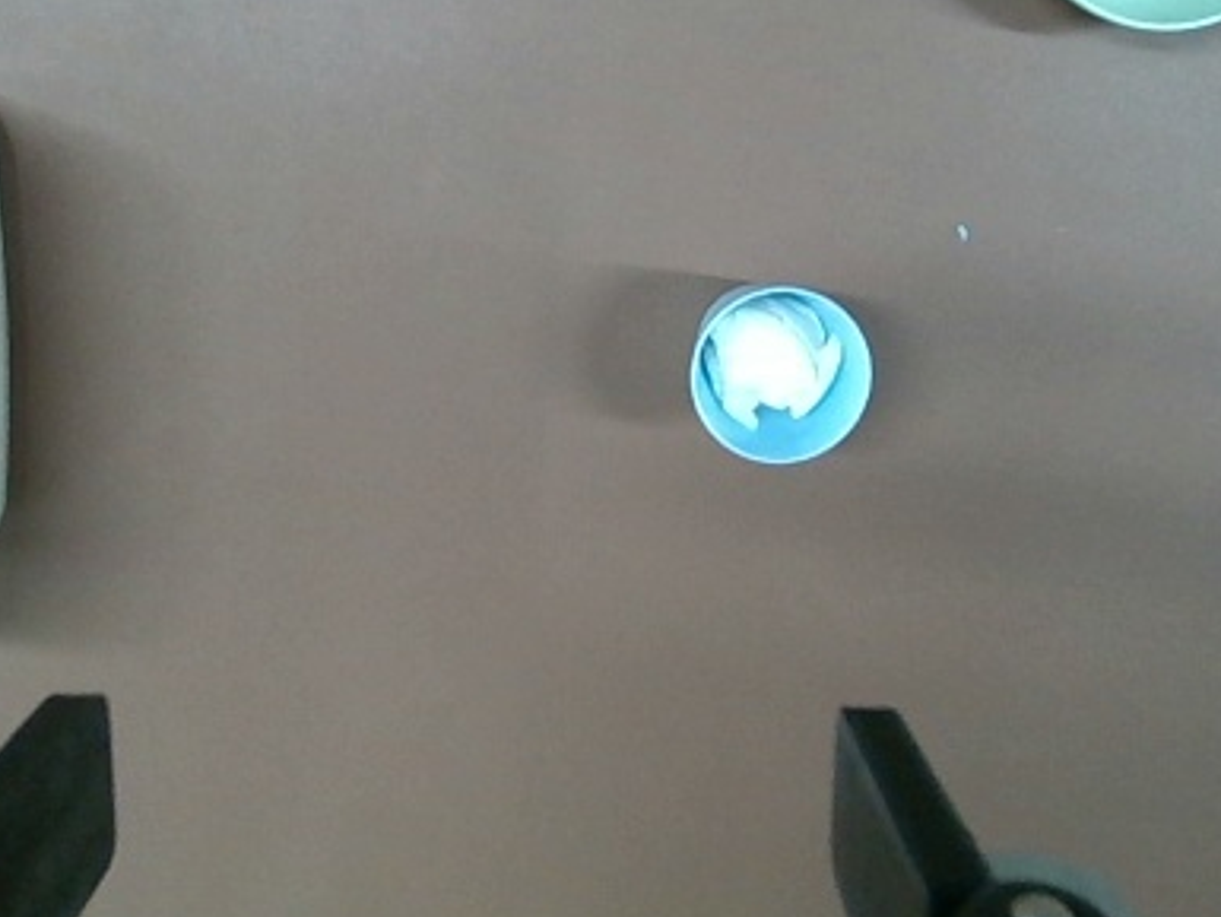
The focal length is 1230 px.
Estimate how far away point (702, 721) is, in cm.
64.2
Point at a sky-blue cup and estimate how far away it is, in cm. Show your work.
Pixel: (784, 439)
Endpoints: (692, 376), (870, 376)
Span in pixels = 870 − 692 = 178 px
Real span ≈ 8.3 cm
Distance from the camera = focal length × real span ÷ span in pixels = 1230 × 8.3 ÷ 178 = 57.4 cm
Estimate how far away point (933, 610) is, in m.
0.627
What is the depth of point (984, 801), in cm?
64.2
